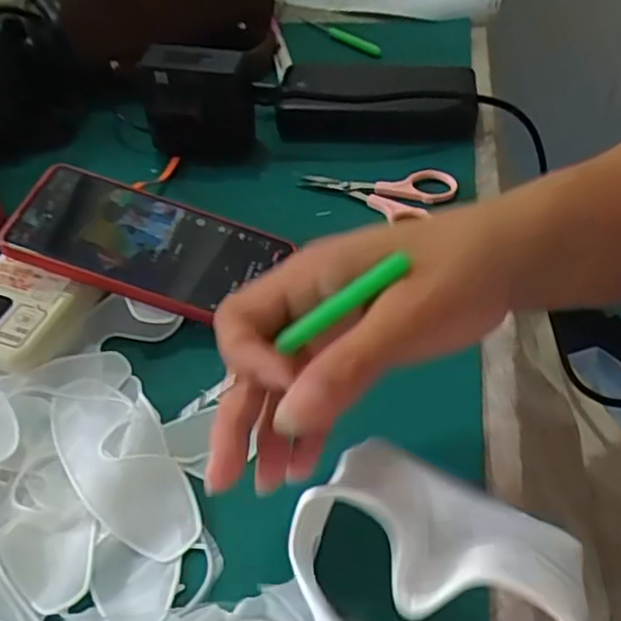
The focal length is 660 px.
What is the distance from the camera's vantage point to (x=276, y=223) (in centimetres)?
47.4

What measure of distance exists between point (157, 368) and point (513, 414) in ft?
0.659

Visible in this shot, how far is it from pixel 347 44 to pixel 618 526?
1.535 ft

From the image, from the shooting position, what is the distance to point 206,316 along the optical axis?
1.272 feet

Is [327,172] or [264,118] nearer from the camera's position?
[327,172]

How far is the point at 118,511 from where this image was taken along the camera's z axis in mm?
311

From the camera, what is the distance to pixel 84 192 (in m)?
0.412

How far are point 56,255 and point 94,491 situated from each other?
144 millimetres

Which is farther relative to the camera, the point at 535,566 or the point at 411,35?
the point at 411,35

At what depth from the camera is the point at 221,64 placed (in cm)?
46.5

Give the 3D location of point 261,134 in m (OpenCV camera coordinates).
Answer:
(-0.040, -0.143, 0.534)

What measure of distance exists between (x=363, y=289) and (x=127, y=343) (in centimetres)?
20.2

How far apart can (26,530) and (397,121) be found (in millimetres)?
373

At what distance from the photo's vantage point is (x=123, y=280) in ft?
1.257

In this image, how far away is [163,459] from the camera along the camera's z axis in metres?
0.331

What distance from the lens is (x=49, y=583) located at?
299mm

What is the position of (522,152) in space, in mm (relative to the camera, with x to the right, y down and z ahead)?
(179, -134, 557)

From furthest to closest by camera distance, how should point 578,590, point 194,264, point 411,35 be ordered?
point 411,35
point 194,264
point 578,590

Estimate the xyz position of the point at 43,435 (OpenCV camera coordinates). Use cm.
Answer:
(-14.2, 6.6, 35.1)

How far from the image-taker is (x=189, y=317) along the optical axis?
0.390 m

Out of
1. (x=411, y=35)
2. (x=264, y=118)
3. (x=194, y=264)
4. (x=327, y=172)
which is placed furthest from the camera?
(x=411, y=35)

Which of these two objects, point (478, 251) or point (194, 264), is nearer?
point (478, 251)

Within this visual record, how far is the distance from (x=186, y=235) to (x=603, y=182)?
0.240m
